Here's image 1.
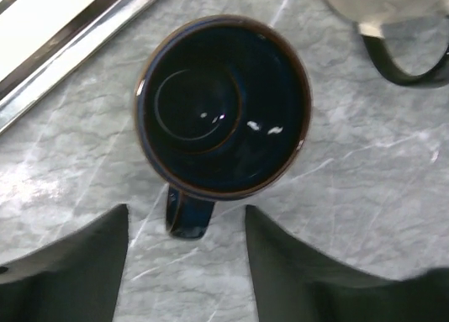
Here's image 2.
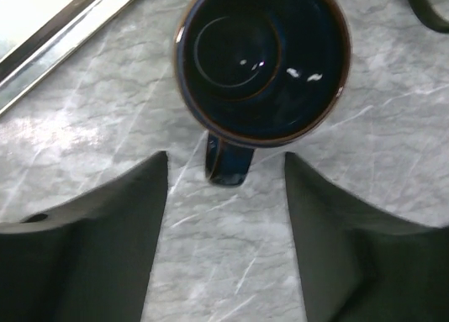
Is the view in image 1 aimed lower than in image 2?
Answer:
no
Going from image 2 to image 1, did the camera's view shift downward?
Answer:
no
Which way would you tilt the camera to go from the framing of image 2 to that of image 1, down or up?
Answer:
up
